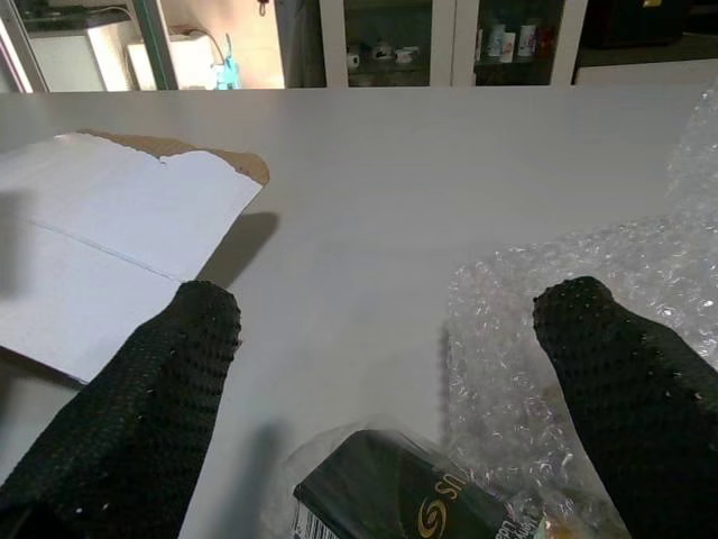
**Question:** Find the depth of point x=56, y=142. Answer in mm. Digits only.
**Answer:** 265

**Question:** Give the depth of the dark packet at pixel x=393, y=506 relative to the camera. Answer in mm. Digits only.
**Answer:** 95

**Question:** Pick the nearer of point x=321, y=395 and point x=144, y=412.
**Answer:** point x=144, y=412

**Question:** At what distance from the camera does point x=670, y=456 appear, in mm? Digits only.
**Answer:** 64

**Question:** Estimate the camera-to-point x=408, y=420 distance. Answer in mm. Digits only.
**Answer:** 149

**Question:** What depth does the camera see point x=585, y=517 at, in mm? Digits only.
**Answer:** 97

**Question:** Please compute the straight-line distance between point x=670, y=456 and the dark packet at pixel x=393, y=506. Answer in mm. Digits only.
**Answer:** 54

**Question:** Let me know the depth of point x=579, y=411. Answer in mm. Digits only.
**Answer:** 85

